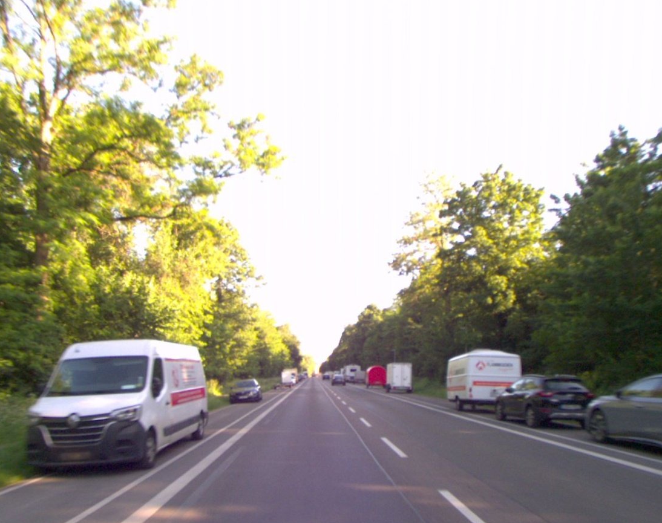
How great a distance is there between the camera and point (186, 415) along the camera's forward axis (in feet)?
38.6

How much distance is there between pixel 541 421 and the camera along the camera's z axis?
1472 cm

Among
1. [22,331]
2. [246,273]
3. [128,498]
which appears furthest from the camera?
[246,273]

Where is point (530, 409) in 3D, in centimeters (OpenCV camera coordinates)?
(567, 420, 1538)

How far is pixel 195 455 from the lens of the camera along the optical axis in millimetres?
11245

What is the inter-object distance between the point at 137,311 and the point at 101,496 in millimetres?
22934

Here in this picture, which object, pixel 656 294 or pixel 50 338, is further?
pixel 656 294

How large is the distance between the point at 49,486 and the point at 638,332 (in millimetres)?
23064

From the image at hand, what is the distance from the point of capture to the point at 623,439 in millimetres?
10788

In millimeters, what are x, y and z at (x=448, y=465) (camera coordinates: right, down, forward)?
(2068, 3558, 9239)

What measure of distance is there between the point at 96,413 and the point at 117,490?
1.39 metres

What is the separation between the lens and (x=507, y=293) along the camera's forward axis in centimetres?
4592

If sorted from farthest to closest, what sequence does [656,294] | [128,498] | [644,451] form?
[656,294], [644,451], [128,498]

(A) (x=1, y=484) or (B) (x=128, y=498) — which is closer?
(B) (x=128, y=498)

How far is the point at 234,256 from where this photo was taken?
6914 cm

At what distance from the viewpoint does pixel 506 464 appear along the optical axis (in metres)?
9.33

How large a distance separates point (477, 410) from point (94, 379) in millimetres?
17971

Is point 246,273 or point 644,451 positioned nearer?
point 644,451

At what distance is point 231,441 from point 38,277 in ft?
33.6

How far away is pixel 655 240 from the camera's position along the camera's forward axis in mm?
21705

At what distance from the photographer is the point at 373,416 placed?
19.5 m

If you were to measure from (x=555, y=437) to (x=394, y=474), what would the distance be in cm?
700

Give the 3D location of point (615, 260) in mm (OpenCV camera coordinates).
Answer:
(10916, 113, 22139)
